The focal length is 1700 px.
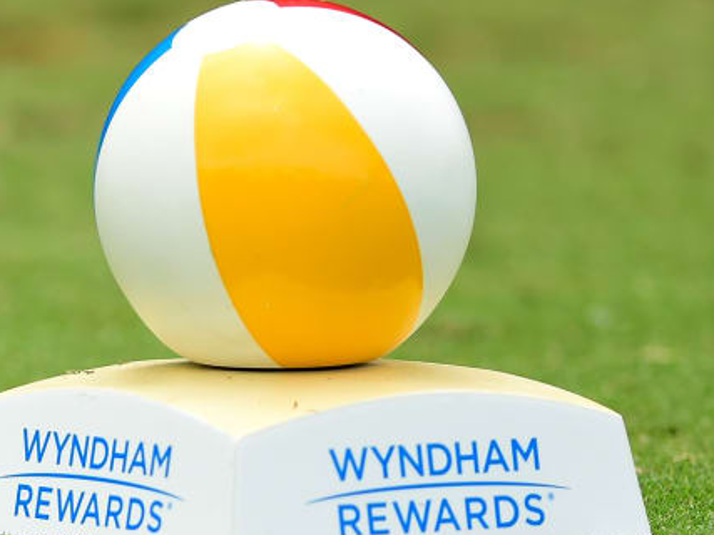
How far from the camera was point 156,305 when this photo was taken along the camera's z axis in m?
5.07

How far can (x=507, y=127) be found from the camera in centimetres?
1423

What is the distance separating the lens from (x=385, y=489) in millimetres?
4719

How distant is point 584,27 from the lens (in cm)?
1675

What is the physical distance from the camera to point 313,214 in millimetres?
4808

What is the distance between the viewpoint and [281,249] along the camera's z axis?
4.81m

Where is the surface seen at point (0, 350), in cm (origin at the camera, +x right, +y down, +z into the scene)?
(-184, 43, 868)

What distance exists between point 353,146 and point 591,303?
5169 millimetres

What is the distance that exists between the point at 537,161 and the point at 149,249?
347 inches

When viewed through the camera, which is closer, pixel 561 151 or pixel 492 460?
pixel 492 460

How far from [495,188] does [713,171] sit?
1700mm

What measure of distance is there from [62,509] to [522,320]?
477 cm

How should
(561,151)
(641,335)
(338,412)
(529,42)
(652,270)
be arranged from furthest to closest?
1. (529,42)
2. (561,151)
3. (652,270)
4. (641,335)
5. (338,412)

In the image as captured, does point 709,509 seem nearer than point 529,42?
Yes

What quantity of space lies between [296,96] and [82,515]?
1366mm

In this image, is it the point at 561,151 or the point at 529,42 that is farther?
the point at 529,42

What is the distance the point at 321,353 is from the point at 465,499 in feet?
2.07

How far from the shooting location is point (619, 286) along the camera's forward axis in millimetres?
10231

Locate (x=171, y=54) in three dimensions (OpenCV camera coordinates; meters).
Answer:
(-0.56, -0.64, 5.06)

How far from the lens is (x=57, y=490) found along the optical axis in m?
4.97

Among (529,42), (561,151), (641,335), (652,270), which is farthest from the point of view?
(529,42)

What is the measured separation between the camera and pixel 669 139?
13889 millimetres

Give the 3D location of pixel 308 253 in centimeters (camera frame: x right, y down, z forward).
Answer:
(-14, -4, 482)
